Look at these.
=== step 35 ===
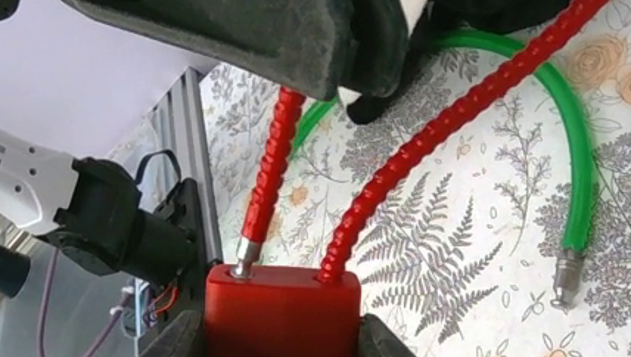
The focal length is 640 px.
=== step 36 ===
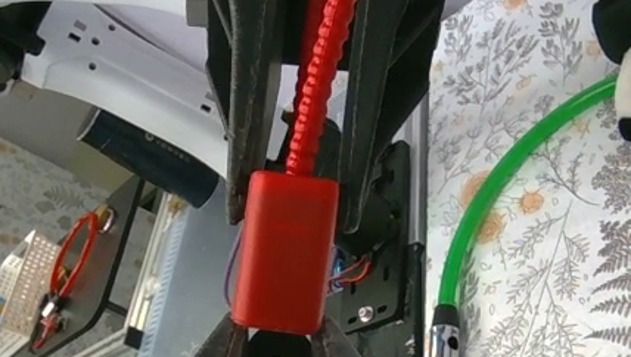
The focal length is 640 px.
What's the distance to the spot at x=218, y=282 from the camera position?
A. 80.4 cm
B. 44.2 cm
A
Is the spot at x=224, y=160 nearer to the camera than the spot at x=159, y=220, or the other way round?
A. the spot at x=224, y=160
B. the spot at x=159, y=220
A
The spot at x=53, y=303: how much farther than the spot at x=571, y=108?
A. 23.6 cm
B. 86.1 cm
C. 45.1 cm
B
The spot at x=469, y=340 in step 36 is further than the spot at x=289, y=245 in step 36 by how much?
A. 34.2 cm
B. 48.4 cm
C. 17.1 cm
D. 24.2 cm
A
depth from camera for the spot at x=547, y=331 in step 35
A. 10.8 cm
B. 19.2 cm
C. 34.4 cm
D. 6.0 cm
C
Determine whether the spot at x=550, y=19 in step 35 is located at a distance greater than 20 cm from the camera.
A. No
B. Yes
B
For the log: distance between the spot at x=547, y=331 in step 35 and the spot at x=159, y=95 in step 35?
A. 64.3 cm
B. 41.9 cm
A
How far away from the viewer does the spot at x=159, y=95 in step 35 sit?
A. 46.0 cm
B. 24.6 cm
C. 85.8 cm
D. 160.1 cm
C
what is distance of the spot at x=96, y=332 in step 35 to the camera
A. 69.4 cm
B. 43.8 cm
A
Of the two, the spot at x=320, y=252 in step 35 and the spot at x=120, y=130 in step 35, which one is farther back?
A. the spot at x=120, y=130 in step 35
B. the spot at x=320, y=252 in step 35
A
